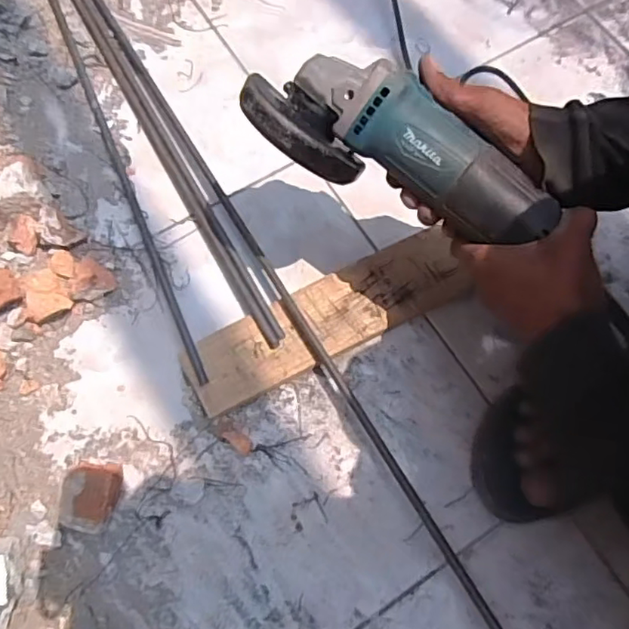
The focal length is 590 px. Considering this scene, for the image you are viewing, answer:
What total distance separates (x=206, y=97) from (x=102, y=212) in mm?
172

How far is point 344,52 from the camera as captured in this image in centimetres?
65.7

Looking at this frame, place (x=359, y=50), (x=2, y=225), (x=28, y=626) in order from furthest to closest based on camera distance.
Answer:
1. (x=359, y=50)
2. (x=2, y=225)
3. (x=28, y=626)

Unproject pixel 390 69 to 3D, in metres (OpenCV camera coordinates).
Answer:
(0.054, -0.173, 0.412)

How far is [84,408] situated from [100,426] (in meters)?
0.02

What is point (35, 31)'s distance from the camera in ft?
2.14

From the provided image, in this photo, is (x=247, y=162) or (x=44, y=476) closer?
(x=44, y=476)

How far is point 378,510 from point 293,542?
0.253ft

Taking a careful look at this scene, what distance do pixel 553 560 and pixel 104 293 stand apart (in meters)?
0.46

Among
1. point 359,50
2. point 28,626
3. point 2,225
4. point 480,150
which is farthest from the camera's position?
point 359,50

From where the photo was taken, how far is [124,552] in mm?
492

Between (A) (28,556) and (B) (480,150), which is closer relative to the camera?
(B) (480,150)

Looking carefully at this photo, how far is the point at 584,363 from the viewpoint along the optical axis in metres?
0.53

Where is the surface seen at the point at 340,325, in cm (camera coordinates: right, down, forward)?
(2.5, 0.9, 54.7)

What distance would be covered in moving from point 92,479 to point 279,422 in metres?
0.16

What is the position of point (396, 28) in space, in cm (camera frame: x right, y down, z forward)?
(9.4, -33.1, 67.1)

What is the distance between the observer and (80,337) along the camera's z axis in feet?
1.80

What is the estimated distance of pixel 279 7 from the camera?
67.7cm

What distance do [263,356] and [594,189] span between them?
0.30 m

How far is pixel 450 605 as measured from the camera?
0.48 metres

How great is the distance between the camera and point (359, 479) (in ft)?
1.70

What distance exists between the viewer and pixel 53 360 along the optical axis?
54.1 centimetres
